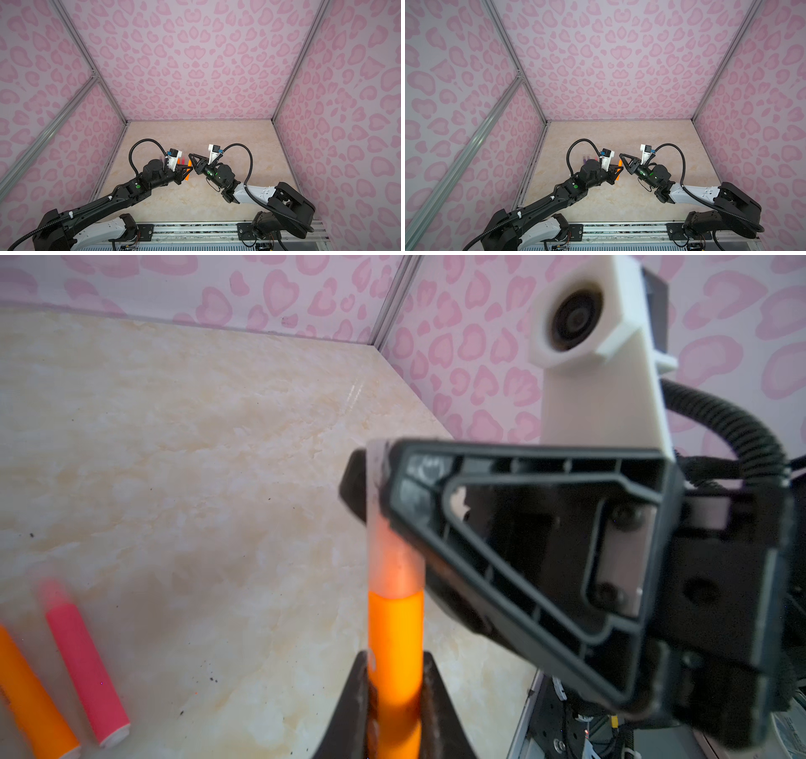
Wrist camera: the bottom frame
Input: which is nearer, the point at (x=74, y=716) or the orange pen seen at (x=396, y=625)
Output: The orange pen seen at (x=396, y=625)
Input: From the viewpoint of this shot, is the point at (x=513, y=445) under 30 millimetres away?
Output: No
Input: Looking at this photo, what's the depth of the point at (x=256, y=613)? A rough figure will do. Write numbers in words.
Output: Two hundred seventy millimetres
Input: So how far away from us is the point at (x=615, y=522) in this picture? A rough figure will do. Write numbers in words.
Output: Eighty-two millimetres
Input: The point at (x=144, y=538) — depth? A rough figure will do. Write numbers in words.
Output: Two hundred fifty-nine millimetres
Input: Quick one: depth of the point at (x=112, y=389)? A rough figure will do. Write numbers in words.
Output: Three hundred twenty-four millimetres
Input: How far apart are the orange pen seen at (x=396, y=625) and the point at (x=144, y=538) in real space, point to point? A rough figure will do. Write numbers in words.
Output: Two hundred ninety-seven millimetres
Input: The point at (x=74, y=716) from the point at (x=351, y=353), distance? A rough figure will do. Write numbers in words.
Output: Six hundred eighty-two millimetres
